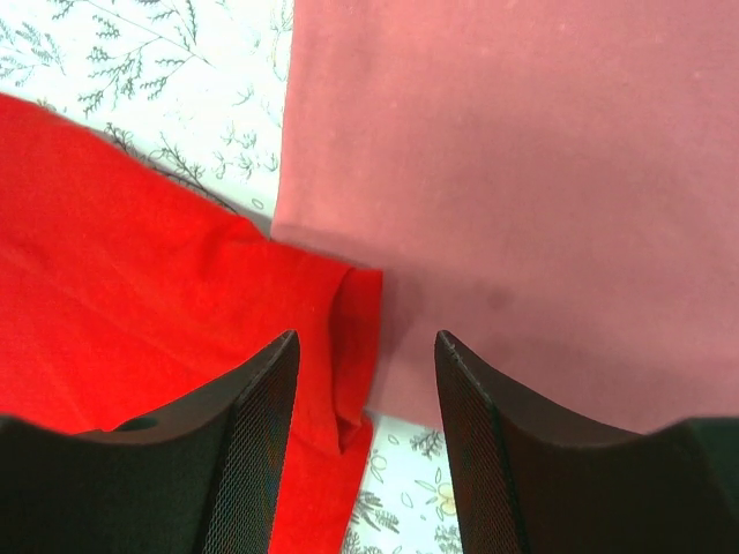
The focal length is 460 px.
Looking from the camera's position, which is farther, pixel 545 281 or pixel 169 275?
pixel 169 275

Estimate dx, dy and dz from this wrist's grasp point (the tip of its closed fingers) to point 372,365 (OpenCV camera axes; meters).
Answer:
(0.002, 0.015, 0.040)

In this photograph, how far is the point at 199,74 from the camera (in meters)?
0.22

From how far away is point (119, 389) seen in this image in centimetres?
26.8

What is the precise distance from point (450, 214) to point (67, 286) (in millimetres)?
228

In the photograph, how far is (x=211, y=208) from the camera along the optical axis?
8.39 inches

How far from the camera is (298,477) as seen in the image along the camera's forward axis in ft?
0.78

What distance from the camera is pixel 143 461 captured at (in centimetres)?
4.9

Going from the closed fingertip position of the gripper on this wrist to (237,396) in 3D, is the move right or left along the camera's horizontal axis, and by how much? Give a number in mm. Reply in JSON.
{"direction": "left", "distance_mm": 25}

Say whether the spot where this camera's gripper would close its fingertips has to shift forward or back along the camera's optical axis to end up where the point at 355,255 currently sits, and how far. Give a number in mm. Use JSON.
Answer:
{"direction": "forward", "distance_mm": 38}

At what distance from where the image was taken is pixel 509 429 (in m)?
0.07

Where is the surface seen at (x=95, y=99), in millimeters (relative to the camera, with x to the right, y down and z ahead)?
(-146, -97, 238)

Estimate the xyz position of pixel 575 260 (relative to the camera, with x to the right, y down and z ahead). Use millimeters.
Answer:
(74, -8, 162)

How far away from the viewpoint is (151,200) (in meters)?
0.22

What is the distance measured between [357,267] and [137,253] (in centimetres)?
12.0

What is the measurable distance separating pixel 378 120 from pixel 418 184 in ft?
0.10

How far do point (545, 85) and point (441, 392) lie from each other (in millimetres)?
110

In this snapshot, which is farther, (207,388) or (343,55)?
(343,55)

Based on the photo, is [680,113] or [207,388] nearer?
[207,388]

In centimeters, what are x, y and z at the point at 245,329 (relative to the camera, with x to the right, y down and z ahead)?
(-5.6, 2.1, 20.6)

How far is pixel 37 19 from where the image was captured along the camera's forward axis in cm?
23.8

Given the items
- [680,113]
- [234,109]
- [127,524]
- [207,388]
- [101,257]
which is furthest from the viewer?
[101,257]

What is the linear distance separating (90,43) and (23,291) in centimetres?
15.3

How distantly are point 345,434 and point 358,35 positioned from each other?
0.565ft

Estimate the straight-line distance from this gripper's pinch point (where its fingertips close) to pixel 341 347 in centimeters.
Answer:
4.4

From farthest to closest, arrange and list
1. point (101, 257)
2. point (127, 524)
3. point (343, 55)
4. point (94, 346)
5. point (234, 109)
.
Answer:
point (94, 346)
point (101, 257)
point (234, 109)
point (343, 55)
point (127, 524)

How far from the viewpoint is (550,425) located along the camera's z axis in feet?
0.24
